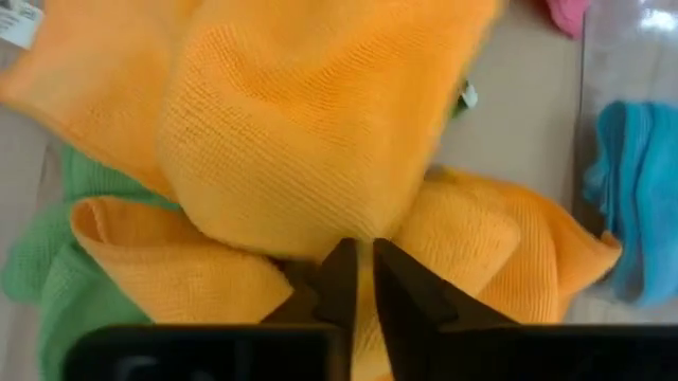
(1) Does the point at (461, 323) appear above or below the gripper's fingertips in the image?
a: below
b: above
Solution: a: below
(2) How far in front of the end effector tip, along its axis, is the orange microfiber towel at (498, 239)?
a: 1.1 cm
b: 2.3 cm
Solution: b: 2.3 cm
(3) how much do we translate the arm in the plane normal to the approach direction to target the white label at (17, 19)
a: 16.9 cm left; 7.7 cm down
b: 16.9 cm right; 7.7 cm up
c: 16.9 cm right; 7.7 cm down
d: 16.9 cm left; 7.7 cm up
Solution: d: 16.9 cm left; 7.7 cm up
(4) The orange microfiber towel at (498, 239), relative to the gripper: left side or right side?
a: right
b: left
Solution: a: right
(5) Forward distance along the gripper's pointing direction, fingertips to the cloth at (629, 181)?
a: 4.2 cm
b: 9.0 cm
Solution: b: 9.0 cm
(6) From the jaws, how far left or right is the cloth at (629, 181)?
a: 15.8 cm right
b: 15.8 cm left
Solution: a: 15.8 cm right
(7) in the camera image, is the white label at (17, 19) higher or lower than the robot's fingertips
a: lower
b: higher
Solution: b: higher
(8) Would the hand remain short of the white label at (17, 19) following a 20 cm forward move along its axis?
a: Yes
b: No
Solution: b: No
